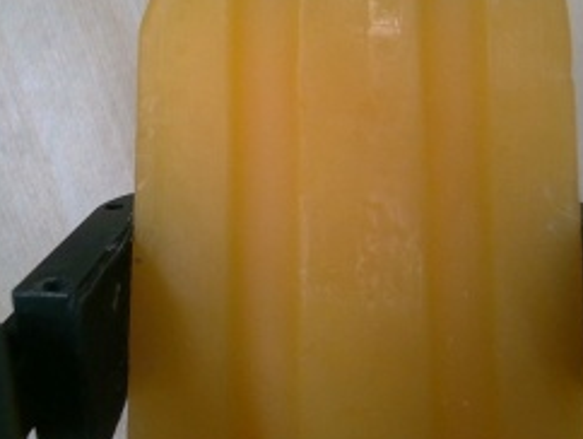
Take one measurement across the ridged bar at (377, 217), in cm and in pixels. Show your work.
Actual size ~ 6.6 cm
Edges: (136, 217), (579, 217)
Size in pixels = 579 - 136 = 443 px
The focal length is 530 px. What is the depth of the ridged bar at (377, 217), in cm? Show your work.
Depth = focal length * actual size / size in pixels = 530 * 6.6 / 443 = 7.9 cm
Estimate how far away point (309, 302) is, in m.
0.073
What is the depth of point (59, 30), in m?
0.140
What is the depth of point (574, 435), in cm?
7.4
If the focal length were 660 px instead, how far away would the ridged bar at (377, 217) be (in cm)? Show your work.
Depth = focal length * actual size / size in pixels = 660 * 6.6 / 443 = 9.8 cm
